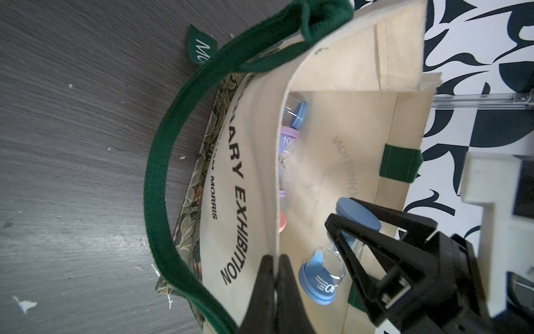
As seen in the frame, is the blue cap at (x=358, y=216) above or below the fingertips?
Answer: In the frame, the blue cap at (x=358, y=216) is above the fingertips.
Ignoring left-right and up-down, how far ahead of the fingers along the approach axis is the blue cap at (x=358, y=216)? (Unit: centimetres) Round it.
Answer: The blue cap at (x=358, y=216) is 7 centimetres ahead.
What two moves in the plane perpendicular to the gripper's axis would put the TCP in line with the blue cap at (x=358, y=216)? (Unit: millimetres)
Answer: It's 83 millimetres right and 33 millimetres down.
